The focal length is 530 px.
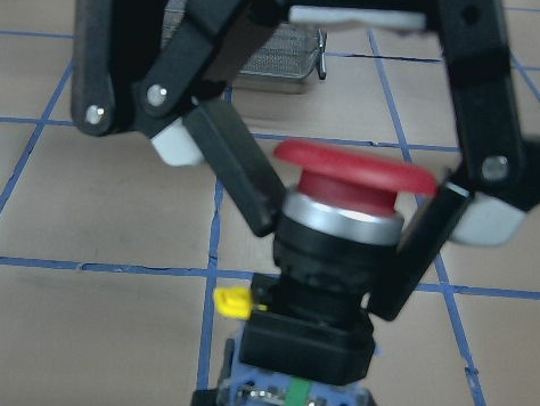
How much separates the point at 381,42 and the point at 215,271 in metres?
0.58

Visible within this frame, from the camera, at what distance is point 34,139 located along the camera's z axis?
2.148ft

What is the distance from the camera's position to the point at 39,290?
491 mm

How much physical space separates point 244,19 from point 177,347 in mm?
386

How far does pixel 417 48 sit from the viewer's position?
0.93m

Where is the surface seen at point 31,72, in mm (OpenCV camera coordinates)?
(-349, -191, 765)

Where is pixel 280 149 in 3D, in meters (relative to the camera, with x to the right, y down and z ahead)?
(0.003, -0.013, 0.129)

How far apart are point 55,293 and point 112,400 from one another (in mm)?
128

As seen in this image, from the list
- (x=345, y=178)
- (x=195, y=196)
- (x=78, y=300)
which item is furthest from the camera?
(x=195, y=196)

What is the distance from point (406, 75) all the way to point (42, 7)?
62.9 centimetres

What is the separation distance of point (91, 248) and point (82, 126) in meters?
0.42

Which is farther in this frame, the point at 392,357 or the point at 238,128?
the point at 392,357

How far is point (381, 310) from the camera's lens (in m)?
0.14

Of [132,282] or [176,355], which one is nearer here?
[176,355]

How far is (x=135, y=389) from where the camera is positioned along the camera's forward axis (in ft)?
1.41

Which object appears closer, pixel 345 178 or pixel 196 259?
pixel 345 178

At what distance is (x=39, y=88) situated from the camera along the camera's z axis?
738mm

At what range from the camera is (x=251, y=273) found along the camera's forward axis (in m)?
0.53

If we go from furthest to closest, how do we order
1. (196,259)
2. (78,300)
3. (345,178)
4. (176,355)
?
(196,259)
(78,300)
(176,355)
(345,178)

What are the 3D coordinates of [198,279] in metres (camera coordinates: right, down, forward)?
(-0.071, 0.077, 0.520)

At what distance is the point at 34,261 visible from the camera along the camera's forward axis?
515 millimetres

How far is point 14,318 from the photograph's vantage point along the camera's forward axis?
0.47 m

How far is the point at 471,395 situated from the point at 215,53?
17.07 inches
